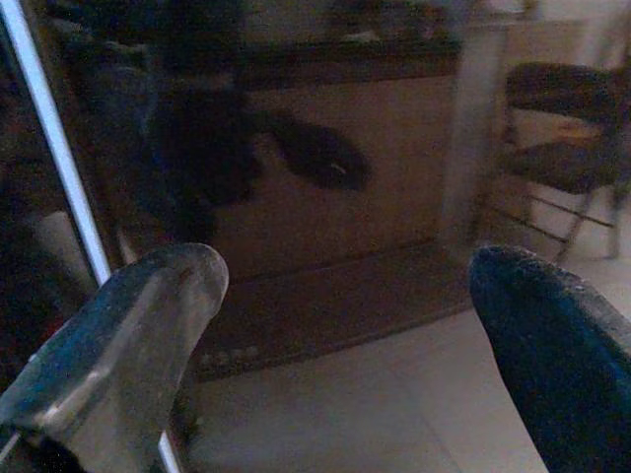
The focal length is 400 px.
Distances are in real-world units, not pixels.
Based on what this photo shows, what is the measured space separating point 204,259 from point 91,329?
32 millimetres

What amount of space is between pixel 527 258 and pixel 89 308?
85 millimetres

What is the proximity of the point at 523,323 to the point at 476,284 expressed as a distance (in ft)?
0.07

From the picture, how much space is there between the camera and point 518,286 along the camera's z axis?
77 millimetres

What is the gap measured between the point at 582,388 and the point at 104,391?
7.1 cm

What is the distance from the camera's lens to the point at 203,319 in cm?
9.3

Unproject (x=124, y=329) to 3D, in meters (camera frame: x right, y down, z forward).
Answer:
(-0.029, 0.015, 0.060)

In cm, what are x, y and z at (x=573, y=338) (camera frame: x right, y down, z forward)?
(4.2, 1.7, 6.4)

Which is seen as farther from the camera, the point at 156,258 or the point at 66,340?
the point at 156,258

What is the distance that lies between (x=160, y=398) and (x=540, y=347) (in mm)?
68

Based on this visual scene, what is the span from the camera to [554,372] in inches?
2.66

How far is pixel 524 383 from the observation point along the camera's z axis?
75 mm

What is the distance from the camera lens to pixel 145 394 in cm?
6.4

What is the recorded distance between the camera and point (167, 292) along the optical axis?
0.236 ft

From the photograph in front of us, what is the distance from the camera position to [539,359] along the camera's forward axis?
7.1cm

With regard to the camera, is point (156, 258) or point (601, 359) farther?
point (156, 258)

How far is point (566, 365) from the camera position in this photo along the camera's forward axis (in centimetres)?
6.5

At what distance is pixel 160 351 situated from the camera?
6.8 centimetres

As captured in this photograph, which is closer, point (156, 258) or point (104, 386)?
point (104, 386)

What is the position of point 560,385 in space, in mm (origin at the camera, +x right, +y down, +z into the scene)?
(41, 26, 66)
